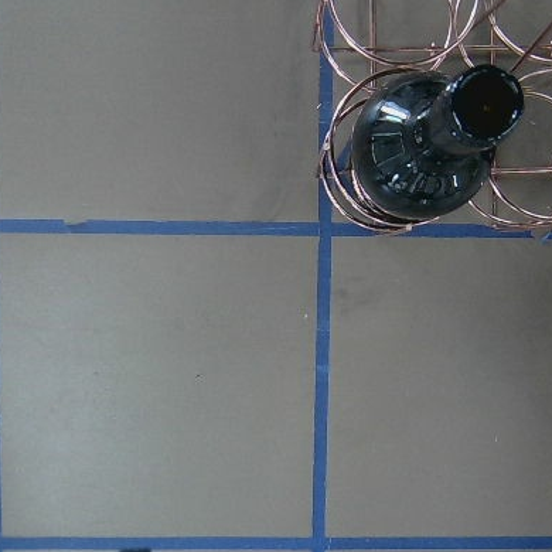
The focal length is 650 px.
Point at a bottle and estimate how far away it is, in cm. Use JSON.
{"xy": [430, 129], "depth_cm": 26.0}
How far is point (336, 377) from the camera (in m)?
0.490
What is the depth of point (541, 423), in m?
0.497
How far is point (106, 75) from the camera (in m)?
0.468
